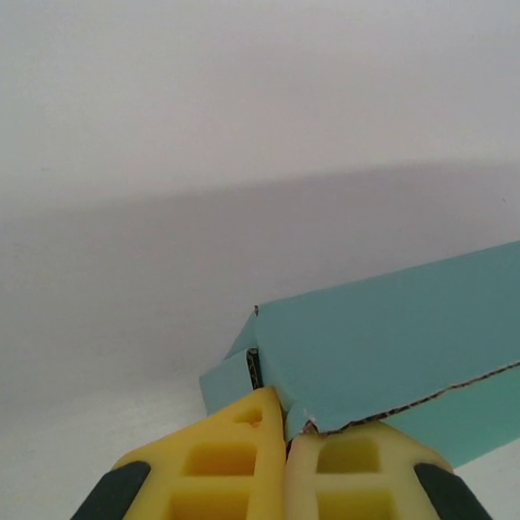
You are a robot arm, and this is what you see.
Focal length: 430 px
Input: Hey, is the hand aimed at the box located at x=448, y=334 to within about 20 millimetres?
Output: No
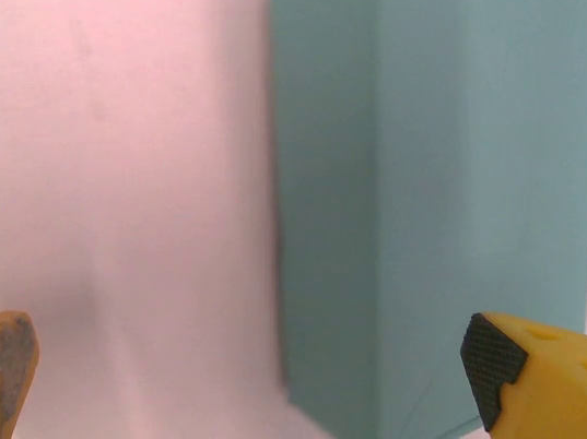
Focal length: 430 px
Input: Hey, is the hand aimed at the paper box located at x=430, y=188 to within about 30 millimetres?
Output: No
